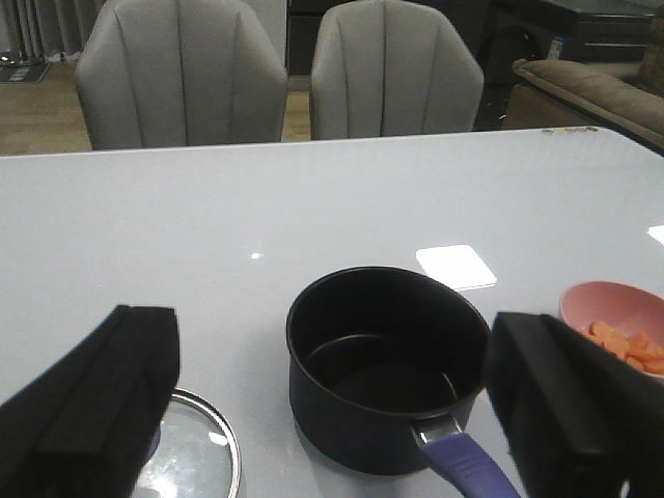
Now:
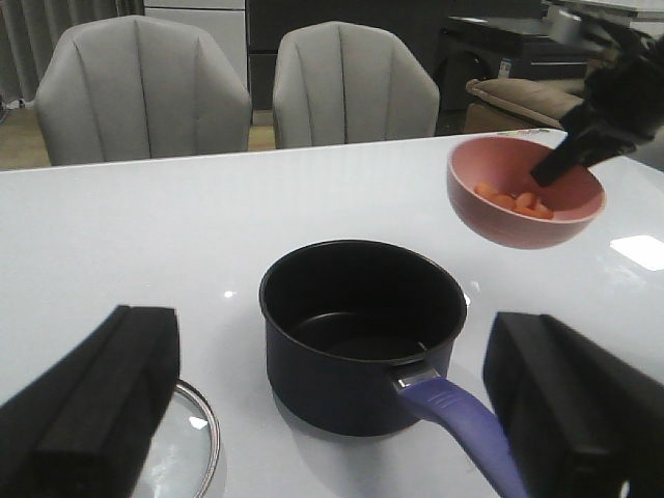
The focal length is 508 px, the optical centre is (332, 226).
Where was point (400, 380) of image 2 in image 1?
[422, 433]
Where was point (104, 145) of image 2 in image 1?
[141, 121]
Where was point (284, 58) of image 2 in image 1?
[325, 36]
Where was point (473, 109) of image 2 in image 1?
[518, 91]
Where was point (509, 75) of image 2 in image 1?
[560, 55]
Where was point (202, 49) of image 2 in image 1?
[242, 24]
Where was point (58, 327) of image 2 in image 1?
hidden
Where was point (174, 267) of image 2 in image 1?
[205, 270]
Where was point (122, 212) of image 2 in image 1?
[157, 205]
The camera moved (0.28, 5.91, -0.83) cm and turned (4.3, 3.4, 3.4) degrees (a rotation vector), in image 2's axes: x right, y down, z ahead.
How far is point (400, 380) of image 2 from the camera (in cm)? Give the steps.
Same point in image 1: (422, 433)
Lens distortion: small
Without the rotation = (422, 433) rotated by (-4.3, -3.4, -3.4) degrees = (407, 472)
Shift in y = 472 - 380 = 92 px
Pixels from centre = 472 - 226 = 246 px
Depth = (focal length × move down - pixels from centre × move ahead) / shift = (508 × 5.91 - 246 × (-0.83)) / 92 = (3002.28 - (-204.18)) / 92 = 3206.46 / 92 = 34.9 cm
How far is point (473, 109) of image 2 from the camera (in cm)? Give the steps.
Same point in image 1: (518, 91)
Lens distortion: small
Without the rotation = (518, 91) rotated by (-4.3, -3.4, -3.4) degrees = (475, 124)
Shift in y = 124 - 109 = 15 px
Pixels from centre = 124 - 226 = -102 px
Depth = (focal length × move down - pixels from centre × move ahead) / shift = (508 × 5.91 - (-102) × (-0.83)) / 15 = (3002.28 - 84.66) / 15 = 2917.62 / 15 = 194.5 cm
